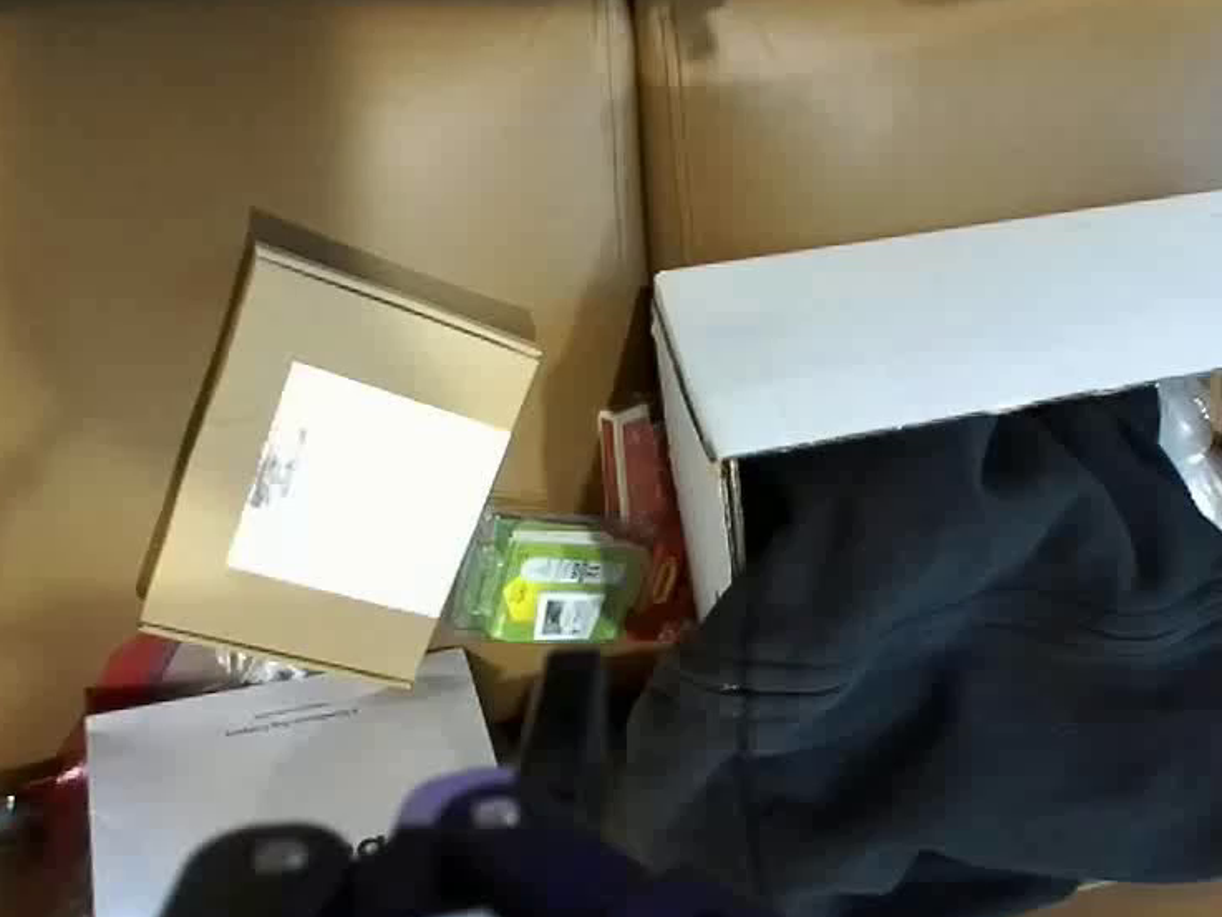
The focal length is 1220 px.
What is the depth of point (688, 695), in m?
0.58
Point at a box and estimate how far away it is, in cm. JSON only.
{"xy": [363, 388], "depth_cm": 68.9}
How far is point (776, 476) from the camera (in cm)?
56.6
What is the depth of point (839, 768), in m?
0.62
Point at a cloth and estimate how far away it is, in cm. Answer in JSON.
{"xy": [945, 723], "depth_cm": 62.3}
